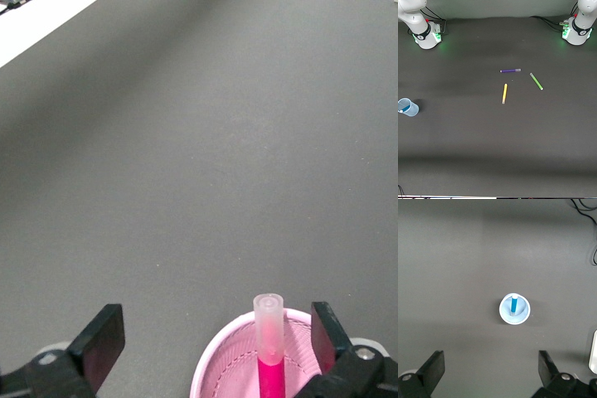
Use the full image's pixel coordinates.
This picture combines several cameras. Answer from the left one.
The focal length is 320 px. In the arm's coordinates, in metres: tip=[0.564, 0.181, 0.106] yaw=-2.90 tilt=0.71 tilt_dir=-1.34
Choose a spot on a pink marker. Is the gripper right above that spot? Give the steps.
Pink marker: at (268, 365)
Spot straight below the gripper: (224, 352)
Gap right in the image: about 0.027 m
Gap up in the image: about -0.015 m
Image right, in the arm's axes = (cos(yaw), sin(yaw)) = (cos(-2.90), sin(-2.90)) = (-0.971, -0.239)
Image up, in the arm's axes = (-sin(yaw), cos(yaw)) = (0.239, -0.971)
Move = gap right * image right + gap up * image up = 0.027 * (-0.971, -0.239) + (-0.015) * (0.239, -0.971) = (-0.030, 0.008) m
Target = tip + move = (0.564, 0.181) + (-0.030, 0.008) = (0.534, 0.189) m
Distance to move = sqrt((-0.030)^2 + 0.008^2) = 0.031 m
Lined up (within 0.02 m)? 0.031 >= 0.02, so no
